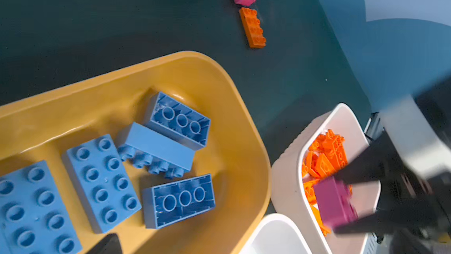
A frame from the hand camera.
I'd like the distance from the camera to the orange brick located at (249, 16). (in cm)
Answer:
Approximately 43.3 centimeters.
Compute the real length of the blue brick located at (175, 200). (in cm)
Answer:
close to 6.7 centimeters
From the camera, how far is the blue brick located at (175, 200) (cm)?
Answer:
Estimated at 24.2 centimeters.
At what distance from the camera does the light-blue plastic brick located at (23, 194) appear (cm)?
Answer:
Around 16.8 centimeters.
